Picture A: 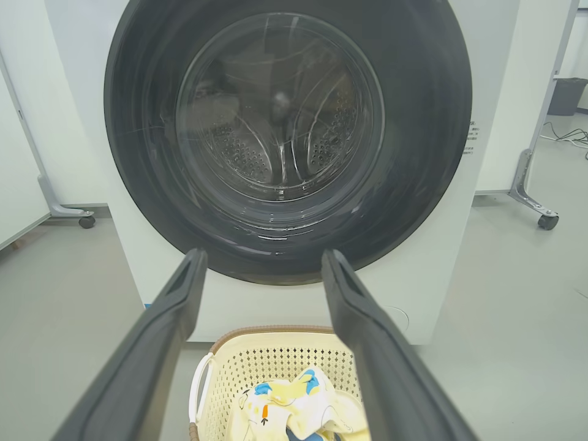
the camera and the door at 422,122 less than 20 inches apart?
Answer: yes
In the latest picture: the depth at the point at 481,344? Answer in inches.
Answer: around 26.1 inches
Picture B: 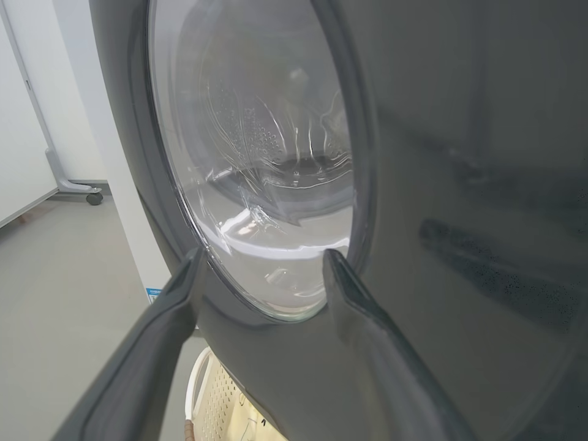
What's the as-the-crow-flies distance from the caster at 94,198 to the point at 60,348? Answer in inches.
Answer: around 28.5 inches
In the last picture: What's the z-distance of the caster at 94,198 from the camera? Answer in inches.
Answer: around 44.7 inches
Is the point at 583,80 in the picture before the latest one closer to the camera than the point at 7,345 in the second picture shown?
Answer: no
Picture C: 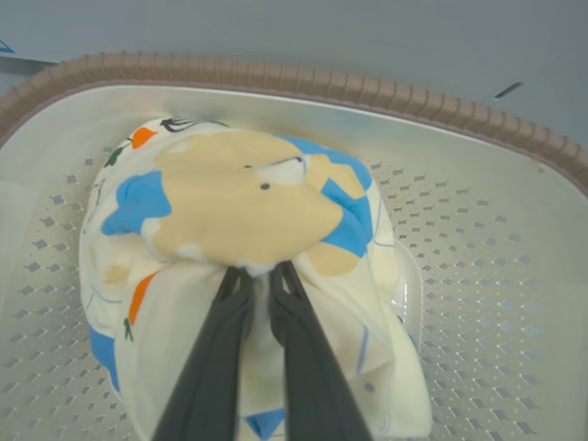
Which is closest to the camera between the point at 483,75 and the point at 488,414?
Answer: the point at 488,414
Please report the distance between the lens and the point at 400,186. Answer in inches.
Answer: around 7.1 inches
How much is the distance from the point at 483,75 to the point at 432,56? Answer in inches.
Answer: around 1.4 inches
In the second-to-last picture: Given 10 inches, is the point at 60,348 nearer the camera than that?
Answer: no
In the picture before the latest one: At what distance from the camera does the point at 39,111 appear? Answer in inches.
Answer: around 40.1 inches
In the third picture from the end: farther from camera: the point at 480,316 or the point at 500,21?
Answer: the point at 480,316
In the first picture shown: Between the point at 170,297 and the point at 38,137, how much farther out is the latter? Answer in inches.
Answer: around 38.0 inches
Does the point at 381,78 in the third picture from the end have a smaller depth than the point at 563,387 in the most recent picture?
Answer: no
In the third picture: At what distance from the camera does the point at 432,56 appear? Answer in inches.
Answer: around 7.1 inches
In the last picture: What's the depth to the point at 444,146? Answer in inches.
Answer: around 5.7 inches
